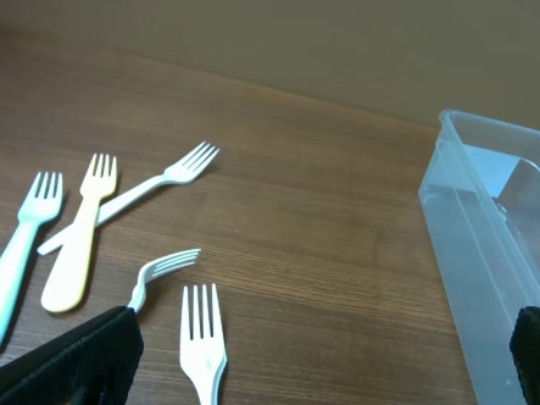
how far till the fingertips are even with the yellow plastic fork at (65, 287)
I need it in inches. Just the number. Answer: 4.9
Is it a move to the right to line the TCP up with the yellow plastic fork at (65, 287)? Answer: no
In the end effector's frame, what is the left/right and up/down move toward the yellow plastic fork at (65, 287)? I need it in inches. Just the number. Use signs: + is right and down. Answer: [-6.6, 3.7]
